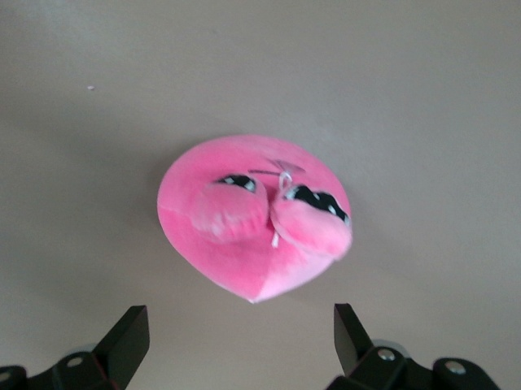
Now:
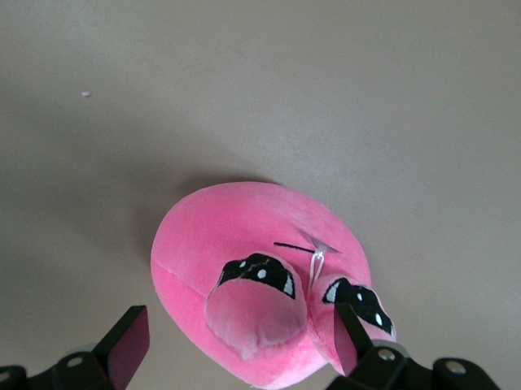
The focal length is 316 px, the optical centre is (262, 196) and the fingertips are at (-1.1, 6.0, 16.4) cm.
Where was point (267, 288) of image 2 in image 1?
[231, 186]
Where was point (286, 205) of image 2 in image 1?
[260, 145]
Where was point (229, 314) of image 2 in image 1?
[203, 206]
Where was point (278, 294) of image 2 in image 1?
[239, 189]
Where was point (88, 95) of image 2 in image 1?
[93, 88]
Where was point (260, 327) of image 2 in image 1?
[224, 209]
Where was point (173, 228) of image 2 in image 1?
[170, 177]
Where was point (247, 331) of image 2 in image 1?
[214, 212]
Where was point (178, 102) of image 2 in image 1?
[167, 82]
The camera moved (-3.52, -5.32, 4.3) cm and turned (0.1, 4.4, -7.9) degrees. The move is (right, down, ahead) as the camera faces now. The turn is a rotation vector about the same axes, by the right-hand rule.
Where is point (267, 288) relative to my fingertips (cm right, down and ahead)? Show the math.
Same point in image 1: (231, 186)
Lens distortion: small
Corrected for the turn = (231, 186) rotated by (-0.1, -4.4, 7.9) degrees = (208, 181)
Shift in y = 181 − 288 = -107 px
Pixels from centre = 181 − 196 = -15 px
Depth = (focal length × move down − pixels from centre × move ahead) ÷ shift = (316 × (-5.32) − (-15) × 4.3) ÷ (-107) = (-1681.12 − (-64.5)) ÷ (-107) = -1616.62 ÷ (-107) = 15.1 cm
Right of the camera = (x − centre x) × depth ÷ focal length = (267 − 262) × 15.1 ÷ 316 = 0.2 cm
Down from the camera = (y − centre y) × depth ÷ focal length = (288 − 196) × 15.1 ÷ 316 = 4.4 cm
From the fingertips = (right, down, depth) − fingertips = (0.2, 4.4, 15.1) − (-1.1, 6.0, 16.4) = (1.3, -1.6, -1.3) cm
Between the fingers? maybe
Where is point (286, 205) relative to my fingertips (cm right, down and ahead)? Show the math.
Same point in image 1: (260, 145)
Lens distortion: small
Corrected for the turn = (260, 145) rotated by (-0.1, -4.4, 7.9) degrees = (243, 144)
Shift in y = 144 − 205 = -61 px
Pixels from centre = 144 − 196 = -52 px
Depth = (focal length × move down − pixels from centre × move ahead) ÷ shift = (316 × (-5.32) − (-52) × 4.3) ÷ (-61) = (-1681.12 − (-223.6)) ÷ (-61) = -1457.52 ÷ (-61) = 23.9 cm
Right of the camera = (x − centre x) × depth ÷ focal length = (286 − 262) × 23.9 ÷ 316 = 1.8 cm
Down from the camera = (y − centre y) × depth ÷ focal length = (205 − 196) × 23.9 ÷ 316 = 0.7 cm
From the fingertips = (right, down, depth) − fingertips = (1.8, 0.7, 23.9) − (-1.1, 6.0, 16.4) = (2.9, -5.3, 7.5) cm
Between the fingers? no
